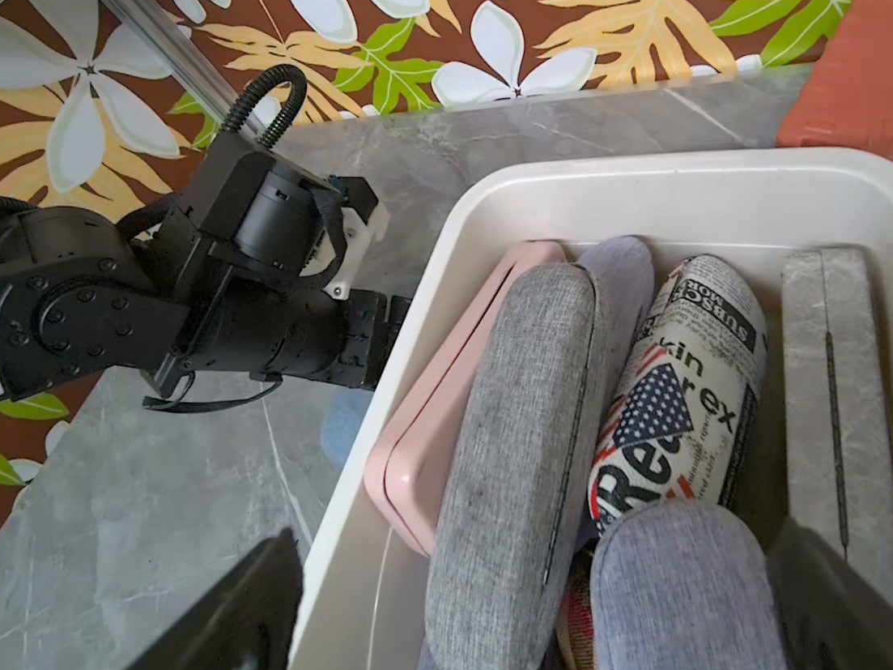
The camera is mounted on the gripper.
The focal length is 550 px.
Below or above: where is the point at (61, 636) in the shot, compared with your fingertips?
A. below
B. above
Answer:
A
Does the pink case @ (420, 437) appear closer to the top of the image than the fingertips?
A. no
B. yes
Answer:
B
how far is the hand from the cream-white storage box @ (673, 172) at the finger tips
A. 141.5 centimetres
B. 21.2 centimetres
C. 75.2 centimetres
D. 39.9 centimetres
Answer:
B
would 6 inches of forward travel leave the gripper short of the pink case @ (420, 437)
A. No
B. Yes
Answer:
A
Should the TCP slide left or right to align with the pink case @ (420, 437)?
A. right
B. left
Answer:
B
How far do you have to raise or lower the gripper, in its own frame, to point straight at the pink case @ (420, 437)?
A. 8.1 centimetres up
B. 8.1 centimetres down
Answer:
B
